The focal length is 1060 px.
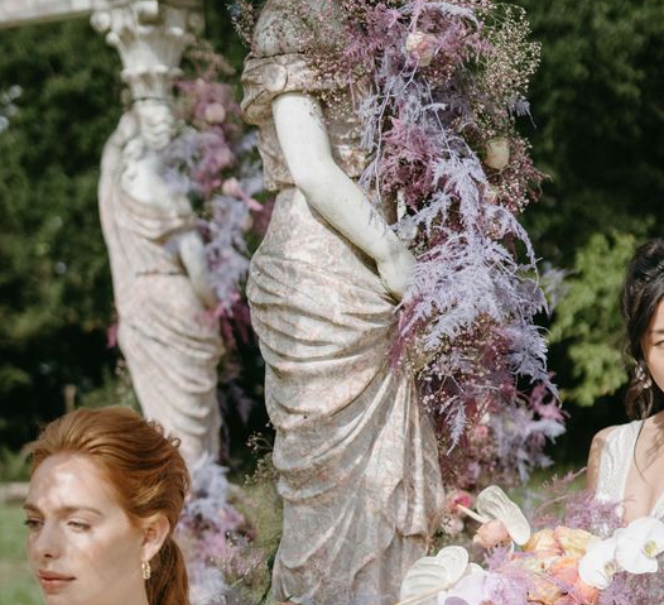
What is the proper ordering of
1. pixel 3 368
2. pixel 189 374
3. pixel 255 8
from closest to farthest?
1. pixel 255 8
2. pixel 189 374
3. pixel 3 368

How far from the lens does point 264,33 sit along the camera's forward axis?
3.06 metres

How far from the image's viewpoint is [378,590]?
299cm

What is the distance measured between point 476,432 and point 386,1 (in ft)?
4.50

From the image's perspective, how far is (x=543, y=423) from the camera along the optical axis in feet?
13.6

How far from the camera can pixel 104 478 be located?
2.05m

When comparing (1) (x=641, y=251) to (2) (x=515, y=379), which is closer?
(1) (x=641, y=251)

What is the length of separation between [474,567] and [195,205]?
193 inches

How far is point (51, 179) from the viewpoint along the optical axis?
14.2 metres

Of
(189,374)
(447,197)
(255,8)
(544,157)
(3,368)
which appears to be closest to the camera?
(447,197)

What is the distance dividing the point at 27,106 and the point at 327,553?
42.0 ft

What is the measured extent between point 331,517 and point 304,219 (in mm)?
859

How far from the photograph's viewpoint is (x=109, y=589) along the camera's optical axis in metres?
2.04

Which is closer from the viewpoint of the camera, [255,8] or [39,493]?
[39,493]

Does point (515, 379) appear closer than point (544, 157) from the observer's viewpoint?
Yes

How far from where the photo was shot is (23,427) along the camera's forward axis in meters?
15.6

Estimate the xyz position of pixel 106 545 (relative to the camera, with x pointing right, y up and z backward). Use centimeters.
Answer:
(-43, -46, -203)

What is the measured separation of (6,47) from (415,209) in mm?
12648

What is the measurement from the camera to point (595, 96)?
9.14 m

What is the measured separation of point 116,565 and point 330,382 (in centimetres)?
107

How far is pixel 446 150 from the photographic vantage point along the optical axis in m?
3.01

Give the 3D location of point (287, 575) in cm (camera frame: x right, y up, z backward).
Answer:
(-13, -80, -308)

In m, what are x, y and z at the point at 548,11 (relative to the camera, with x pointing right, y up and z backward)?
(1.80, 2.41, -8.79)
